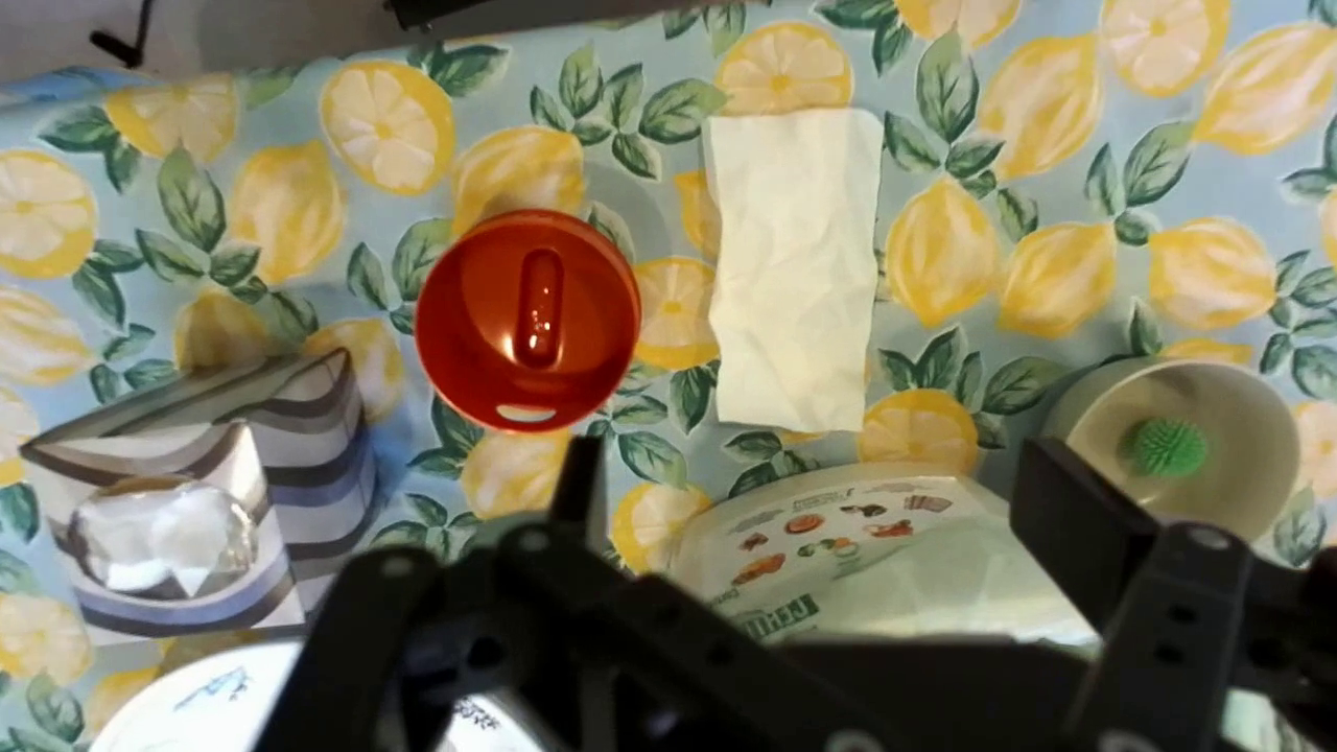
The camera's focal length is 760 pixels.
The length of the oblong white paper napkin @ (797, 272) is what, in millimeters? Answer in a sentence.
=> The maximum extent of the oblong white paper napkin @ (797, 272) is roughly 188 millimeters.
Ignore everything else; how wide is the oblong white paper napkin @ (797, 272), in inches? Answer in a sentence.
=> In reality, the oblong white paper napkin @ (797, 272) is 3.8 inches wide.
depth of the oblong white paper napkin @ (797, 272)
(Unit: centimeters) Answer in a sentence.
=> The oblong white paper napkin @ (797, 272) appears at a camera distance of 44.8 centimeters.
